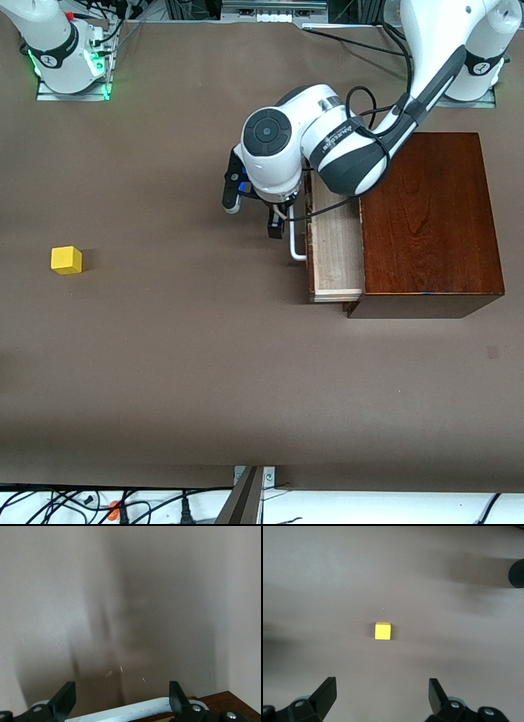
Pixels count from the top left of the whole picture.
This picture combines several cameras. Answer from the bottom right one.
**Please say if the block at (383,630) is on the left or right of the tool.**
Pretty sure it's left.

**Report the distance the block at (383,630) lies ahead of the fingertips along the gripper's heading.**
It's 35.5 centimeters.

